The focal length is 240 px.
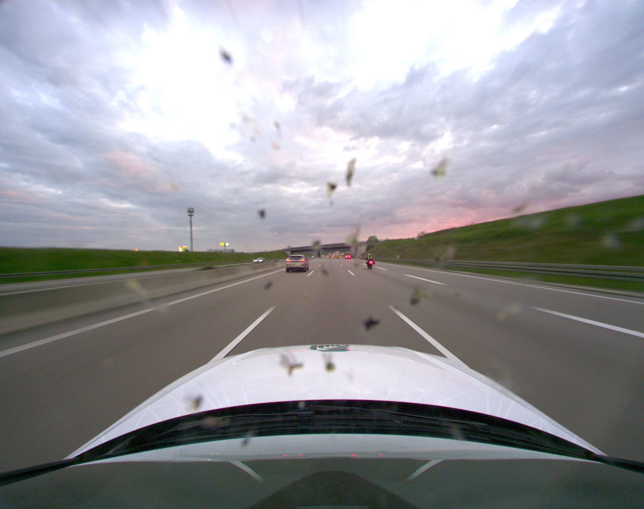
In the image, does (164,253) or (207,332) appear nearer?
(207,332)

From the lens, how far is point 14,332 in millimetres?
4918

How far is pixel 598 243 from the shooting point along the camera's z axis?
14233 mm

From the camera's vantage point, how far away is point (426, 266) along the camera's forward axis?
95.3 ft

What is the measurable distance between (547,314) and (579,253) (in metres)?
13.3

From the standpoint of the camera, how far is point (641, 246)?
12113mm

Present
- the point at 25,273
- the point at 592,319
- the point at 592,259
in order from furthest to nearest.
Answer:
the point at 25,273
the point at 592,259
the point at 592,319

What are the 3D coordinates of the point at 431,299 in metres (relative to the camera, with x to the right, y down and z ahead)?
(3.61, 1.58, 8.26)

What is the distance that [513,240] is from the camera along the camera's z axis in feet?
72.3

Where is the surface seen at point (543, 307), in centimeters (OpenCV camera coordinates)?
(621, 152, 689)

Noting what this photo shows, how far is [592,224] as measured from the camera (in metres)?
16.4

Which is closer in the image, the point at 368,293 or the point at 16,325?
the point at 16,325

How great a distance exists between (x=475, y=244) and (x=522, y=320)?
83.3ft

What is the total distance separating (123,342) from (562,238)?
24.0 meters

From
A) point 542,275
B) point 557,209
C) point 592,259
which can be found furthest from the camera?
point 557,209

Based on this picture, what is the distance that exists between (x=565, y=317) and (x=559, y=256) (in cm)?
1369

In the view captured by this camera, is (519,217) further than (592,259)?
Yes

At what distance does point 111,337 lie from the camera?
4.82m

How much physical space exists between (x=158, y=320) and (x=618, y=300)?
1348cm

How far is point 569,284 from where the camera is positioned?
36.0 feet

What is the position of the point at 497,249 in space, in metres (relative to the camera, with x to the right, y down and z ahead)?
(15.93, -0.34, 22.52)

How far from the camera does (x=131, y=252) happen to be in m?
39.8

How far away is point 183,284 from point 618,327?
45.2 feet
